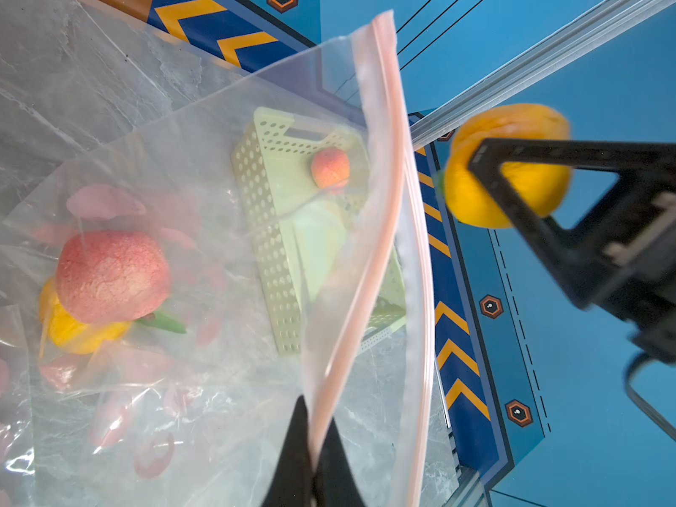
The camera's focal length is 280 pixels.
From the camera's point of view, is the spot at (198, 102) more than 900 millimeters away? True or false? False.
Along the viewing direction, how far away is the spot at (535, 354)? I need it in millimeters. Around 587 millimeters.
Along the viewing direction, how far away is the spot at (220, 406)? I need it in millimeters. Looks like 302 millimeters.
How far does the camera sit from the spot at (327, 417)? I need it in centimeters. Maybe 8.1 centimeters.
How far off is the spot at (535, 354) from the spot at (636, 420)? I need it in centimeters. My estimate is 14.4 centimeters.
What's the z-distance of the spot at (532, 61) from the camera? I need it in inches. 22.4 inches from the camera.
